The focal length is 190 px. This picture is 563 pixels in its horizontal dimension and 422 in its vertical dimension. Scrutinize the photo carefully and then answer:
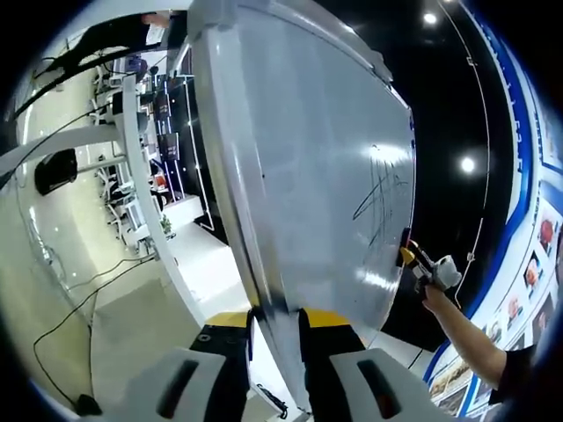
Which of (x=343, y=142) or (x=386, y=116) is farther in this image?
(x=386, y=116)

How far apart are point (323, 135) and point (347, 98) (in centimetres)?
5.3

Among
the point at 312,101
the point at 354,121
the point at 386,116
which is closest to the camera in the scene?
the point at 312,101

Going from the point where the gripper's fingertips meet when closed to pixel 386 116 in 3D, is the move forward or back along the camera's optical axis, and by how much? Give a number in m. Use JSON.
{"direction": "forward", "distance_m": 0.060}

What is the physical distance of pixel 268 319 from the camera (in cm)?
9.1

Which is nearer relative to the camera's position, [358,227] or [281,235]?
[281,235]

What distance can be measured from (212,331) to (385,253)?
256mm

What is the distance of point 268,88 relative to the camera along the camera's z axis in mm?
70

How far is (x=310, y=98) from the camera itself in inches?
3.48

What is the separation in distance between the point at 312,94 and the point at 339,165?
0.049 metres

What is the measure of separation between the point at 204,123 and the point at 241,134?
0.050 feet

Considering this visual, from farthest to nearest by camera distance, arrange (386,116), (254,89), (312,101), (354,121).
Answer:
(386,116) > (354,121) > (312,101) > (254,89)

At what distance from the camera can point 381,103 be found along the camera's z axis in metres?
0.171

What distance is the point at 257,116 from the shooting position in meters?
0.068

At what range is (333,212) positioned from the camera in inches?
4.68

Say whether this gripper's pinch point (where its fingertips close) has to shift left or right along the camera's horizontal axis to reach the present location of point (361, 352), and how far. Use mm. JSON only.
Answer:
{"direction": "right", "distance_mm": 33}

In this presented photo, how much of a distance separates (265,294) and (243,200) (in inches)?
1.84

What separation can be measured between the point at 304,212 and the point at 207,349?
8.2cm

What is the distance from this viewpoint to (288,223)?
0.295ft

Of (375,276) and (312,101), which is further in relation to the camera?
(375,276)

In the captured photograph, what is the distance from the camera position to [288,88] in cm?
7.7

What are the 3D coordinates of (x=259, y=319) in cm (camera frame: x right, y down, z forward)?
(-1.3, 5.6, 9.4)

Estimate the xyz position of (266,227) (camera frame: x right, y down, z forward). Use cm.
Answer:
(-0.7, 0.3, 7.8)

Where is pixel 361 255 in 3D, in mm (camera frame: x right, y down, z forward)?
(79, 36, 171)

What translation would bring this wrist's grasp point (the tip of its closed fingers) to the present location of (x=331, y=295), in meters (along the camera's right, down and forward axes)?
(0.042, 0.010, 0.012)

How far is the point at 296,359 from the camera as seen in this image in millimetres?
120

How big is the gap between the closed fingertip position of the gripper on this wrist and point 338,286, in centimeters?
5.3
